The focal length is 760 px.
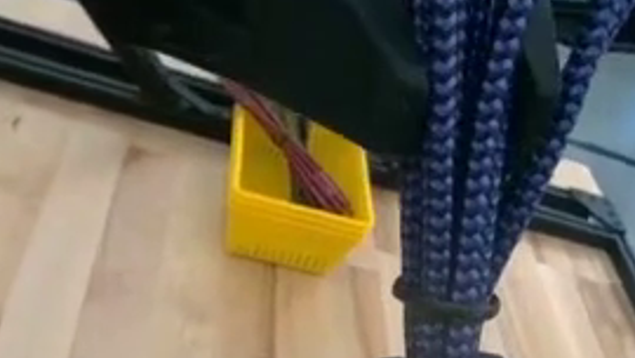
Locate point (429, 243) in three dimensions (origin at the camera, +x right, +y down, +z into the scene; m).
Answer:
(0.014, 0.008, 0.094)

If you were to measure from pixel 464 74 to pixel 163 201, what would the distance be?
1.865 ft

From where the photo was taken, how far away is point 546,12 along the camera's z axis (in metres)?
0.099

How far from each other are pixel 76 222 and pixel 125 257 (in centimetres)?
4.8

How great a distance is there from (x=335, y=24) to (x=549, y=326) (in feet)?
2.122

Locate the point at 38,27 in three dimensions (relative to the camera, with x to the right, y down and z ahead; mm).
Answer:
(-260, -140, 747)

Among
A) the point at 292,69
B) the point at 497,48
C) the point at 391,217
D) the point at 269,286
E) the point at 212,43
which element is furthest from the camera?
the point at 391,217

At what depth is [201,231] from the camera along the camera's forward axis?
0.628 metres

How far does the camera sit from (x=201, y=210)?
2.126 feet

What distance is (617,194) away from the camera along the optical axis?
302.6cm

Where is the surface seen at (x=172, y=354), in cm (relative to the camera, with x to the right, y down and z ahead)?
(-9.8, 12.0, 51.7)

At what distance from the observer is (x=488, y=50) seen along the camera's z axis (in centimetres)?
9.3

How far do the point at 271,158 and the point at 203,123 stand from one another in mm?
74

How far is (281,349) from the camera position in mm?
553

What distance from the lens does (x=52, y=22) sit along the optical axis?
0.779 m

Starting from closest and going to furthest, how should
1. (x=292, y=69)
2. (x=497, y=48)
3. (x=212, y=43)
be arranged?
1. (x=497, y=48)
2. (x=292, y=69)
3. (x=212, y=43)

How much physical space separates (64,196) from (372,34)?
549mm

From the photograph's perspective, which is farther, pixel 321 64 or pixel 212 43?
pixel 212 43

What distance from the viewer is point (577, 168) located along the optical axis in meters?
0.988

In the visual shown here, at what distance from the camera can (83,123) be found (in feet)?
2.259

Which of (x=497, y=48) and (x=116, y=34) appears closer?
(x=497, y=48)

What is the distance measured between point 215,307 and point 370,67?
488mm

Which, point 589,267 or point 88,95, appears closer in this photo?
point 88,95
